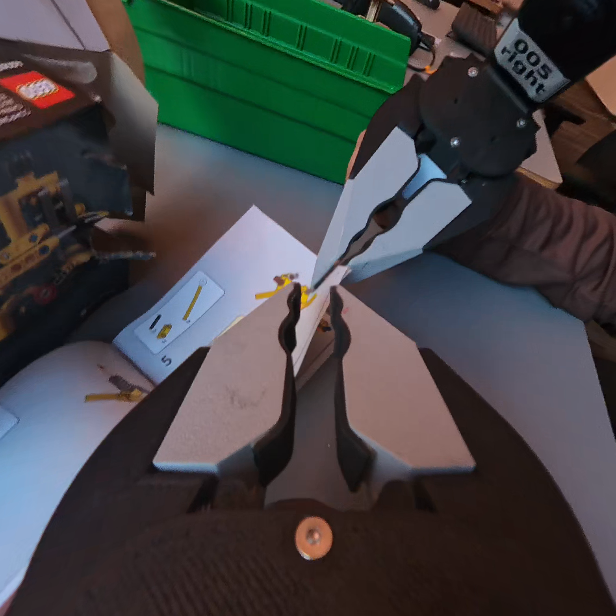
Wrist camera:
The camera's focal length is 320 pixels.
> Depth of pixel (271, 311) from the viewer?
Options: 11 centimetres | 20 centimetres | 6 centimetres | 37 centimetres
11 centimetres
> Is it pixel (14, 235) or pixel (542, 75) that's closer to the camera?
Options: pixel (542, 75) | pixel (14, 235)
pixel (14, 235)
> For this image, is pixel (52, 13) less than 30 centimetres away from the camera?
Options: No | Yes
Yes
